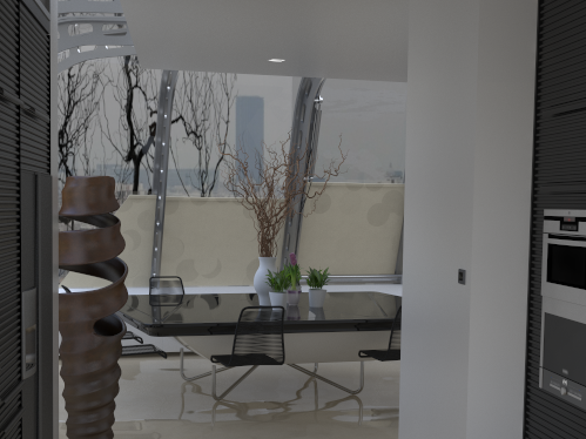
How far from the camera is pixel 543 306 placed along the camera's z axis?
4739 mm

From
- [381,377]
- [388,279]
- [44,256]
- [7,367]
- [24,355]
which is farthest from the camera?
[388,279]

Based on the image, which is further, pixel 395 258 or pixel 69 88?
pixel 395 258

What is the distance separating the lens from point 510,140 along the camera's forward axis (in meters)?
4.91

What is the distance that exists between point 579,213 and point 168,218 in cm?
753

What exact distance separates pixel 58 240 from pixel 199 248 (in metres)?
5.62

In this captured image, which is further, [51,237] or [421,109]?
[421,109]

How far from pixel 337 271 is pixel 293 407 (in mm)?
4013

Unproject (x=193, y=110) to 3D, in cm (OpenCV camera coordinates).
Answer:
(-107, -116, 1122)

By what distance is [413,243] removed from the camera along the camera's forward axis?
6099 mm

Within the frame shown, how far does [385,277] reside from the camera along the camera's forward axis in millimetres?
12463

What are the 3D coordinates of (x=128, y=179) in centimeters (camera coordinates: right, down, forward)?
(-177, -43, 1120)

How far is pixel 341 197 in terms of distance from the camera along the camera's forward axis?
12.0m

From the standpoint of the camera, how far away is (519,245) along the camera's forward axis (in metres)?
4.93

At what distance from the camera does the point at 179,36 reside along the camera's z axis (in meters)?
7.87

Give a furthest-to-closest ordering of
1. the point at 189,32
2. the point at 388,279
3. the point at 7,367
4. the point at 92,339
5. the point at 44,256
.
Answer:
the point at 388,279 > the point at 189,32 > the point at 92,339 > the point at 44,256 > the point at 7,367

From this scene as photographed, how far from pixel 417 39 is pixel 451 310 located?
174 cm

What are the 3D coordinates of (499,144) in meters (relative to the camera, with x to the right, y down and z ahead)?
(0.95, -0.34, 4.90)

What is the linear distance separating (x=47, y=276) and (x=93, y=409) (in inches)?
55.9

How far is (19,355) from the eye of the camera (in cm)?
457

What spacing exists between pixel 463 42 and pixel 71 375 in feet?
10.5

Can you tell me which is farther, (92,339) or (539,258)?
(92,339)

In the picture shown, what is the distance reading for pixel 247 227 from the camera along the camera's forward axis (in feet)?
38.6
